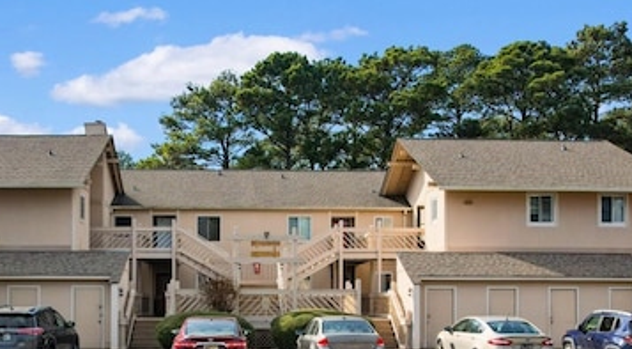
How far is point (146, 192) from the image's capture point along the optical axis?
125 feet

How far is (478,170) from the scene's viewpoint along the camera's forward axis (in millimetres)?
32529

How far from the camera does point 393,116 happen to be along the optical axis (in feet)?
189

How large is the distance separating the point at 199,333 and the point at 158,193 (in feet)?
62.1

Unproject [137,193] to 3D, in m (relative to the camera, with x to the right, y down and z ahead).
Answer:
(-7.80, 0.84, 37.90)

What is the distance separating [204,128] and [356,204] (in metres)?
22.5

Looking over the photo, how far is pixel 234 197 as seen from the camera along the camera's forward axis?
37.8 m

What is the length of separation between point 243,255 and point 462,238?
945cm

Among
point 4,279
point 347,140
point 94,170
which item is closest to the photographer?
point 4,279

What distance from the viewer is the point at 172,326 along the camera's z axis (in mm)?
25683

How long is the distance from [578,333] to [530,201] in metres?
8.90

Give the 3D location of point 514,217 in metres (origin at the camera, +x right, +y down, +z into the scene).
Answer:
(7.13, 1.55, 32.23)

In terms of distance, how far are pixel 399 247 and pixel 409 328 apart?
490 centimetres

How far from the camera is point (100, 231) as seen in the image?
1264 inches

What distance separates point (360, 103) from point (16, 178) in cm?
3175

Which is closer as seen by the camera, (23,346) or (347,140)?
(23,346)

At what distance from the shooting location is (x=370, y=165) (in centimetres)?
5693

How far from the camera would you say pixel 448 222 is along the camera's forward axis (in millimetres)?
31750

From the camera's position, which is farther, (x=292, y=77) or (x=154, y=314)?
(x=292, y=77)

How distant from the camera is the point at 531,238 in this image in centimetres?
3223

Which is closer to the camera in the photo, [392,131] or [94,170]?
[94,170]

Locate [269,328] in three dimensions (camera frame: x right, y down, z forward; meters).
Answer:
(-1.52, 5.09, 28.76)

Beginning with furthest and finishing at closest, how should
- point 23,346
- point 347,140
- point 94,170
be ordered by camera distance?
point 347,140, point 94,170, point 23,346
